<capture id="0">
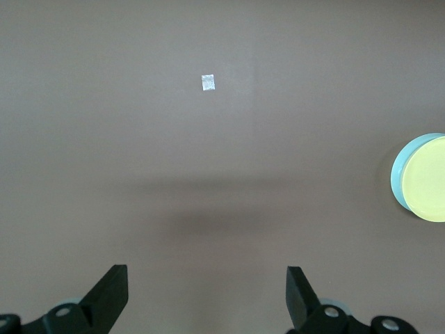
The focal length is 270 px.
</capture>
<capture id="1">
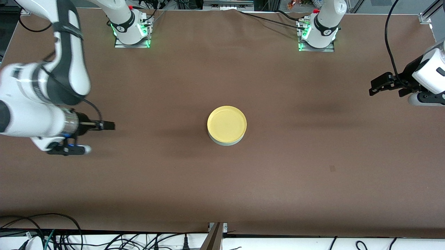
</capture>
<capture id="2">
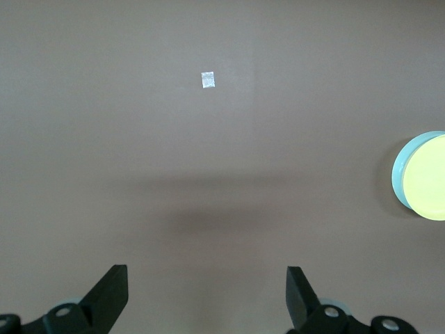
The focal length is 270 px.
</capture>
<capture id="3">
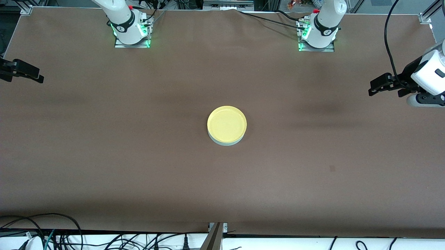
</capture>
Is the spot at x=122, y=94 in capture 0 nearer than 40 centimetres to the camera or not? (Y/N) N
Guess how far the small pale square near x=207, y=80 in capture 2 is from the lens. ~53.5 centimetres
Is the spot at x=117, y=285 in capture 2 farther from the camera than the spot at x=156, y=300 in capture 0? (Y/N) N
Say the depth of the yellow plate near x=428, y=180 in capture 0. ~55.7 centimetres
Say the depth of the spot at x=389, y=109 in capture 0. ~56.2 centimetres
